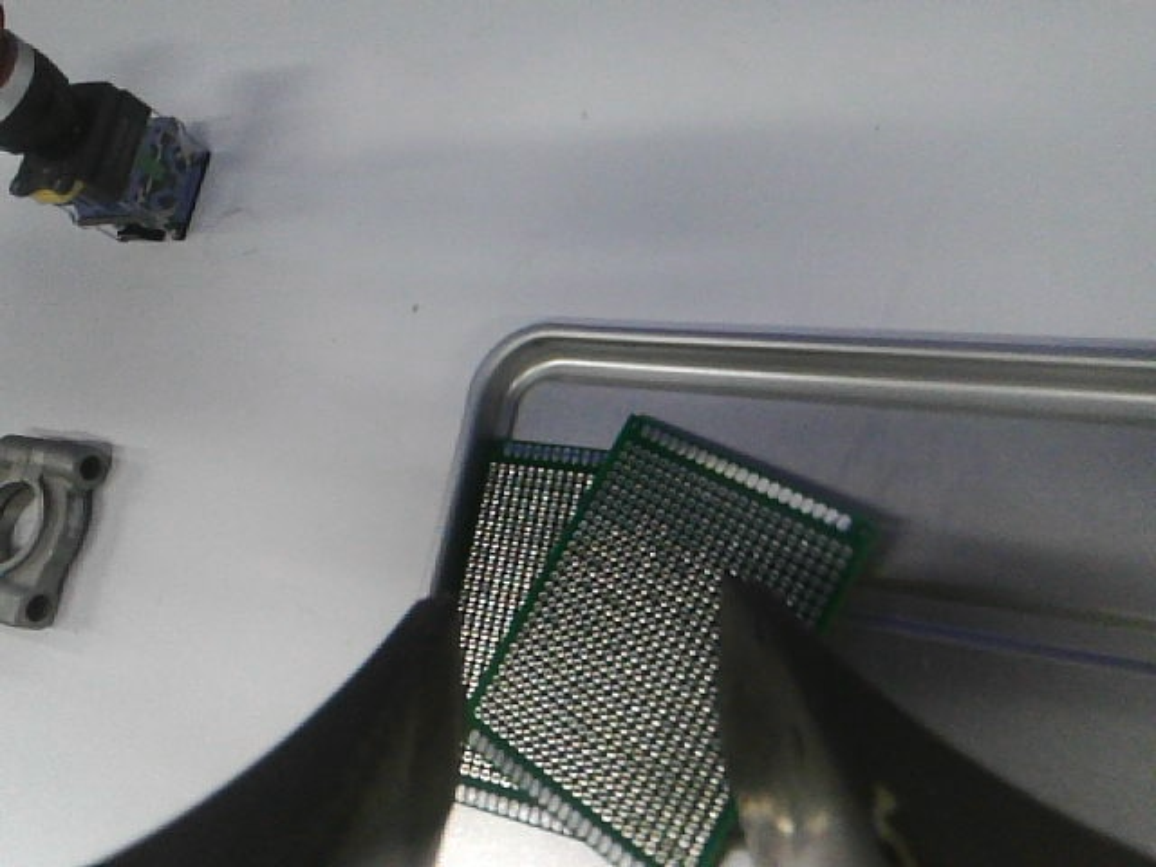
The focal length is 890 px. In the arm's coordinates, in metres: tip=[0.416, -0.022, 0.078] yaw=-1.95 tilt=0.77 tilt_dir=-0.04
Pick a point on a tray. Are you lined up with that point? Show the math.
Tray: pixel (1001, 615)
Going straight down, the gripper lands at: (705, 686)
Gap right in the picture ≈ 0.056 m
Gap up in the picture ≈ 0.011 m
Picture right, in the arm's axes = (cos(yaw), sin(yaw)) = (cos(-1.95), sin(-1.95)) = (-0.370, -0.929)
Picture up, in the arm's axes = (-sin(yaw), cos(yaw)) = (0.929, -0.370)
Move = gap right · picture right + gap up · picture up = 0.056 · (-0.370, -0.929) + 0.011 · (0.929, -0.370) = (-0.011, -0.056) m
Target = tip + move = (0.416, -0.022) + (-0.011, -0.056) = (0.405, -0.078) m
Distance to move = √((-0.011)² + (-0.056)²) = 0.057 m
Lined up (within 0.02 m)? 0.057 ≥ 0.02, so no
